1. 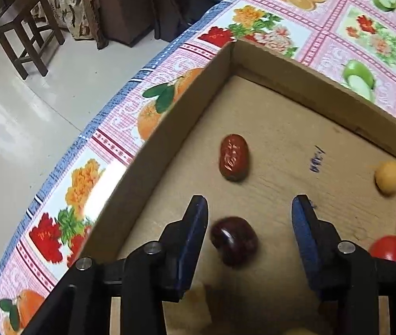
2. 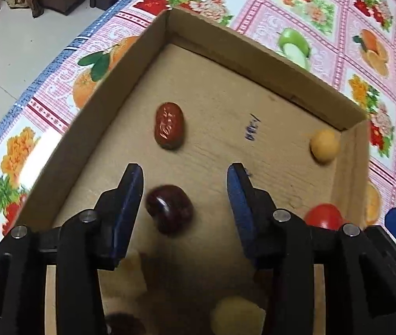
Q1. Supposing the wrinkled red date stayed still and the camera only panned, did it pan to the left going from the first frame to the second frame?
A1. no

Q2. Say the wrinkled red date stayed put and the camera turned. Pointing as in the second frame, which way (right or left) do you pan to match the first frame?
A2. left

